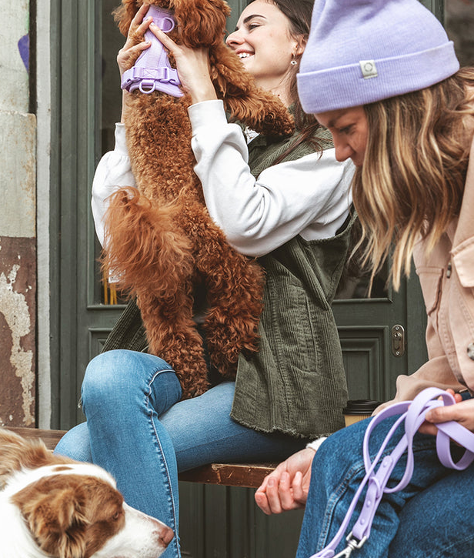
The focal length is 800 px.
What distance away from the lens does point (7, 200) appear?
12.3 ft

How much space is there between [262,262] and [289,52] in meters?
0.76

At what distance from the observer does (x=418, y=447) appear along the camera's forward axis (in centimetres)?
165

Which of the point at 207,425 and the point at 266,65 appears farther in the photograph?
the point at 266,65

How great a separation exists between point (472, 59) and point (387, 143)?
4.69 ft

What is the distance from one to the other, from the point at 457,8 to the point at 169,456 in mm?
1945

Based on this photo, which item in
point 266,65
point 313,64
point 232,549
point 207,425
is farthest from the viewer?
point 232,549

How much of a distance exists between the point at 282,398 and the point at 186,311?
0.39 m

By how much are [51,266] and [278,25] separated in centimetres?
175

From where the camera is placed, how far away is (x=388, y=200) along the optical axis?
1.66 meters

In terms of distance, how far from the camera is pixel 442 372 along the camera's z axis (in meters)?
1.88

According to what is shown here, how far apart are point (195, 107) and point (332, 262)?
639mm

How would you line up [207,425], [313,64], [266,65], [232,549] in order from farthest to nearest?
[232,549] > [266,65] > [207,425] > [313,64]

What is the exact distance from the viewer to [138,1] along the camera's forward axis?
7.90 ft

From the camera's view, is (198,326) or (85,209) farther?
(85,209)

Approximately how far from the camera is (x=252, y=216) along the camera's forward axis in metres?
2.25

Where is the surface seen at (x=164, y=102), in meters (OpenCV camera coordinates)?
(-0.21, -0.51, 2.33)

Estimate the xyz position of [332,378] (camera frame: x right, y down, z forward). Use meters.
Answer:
(0.28, 0.29, 2.35)

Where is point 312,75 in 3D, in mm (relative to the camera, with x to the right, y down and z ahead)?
(161, -430, 1695)

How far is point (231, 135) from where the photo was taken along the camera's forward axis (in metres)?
2.30

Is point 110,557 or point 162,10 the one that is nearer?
point 110,557

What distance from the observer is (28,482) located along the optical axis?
191 centimetres

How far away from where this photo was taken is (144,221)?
84.3 inches
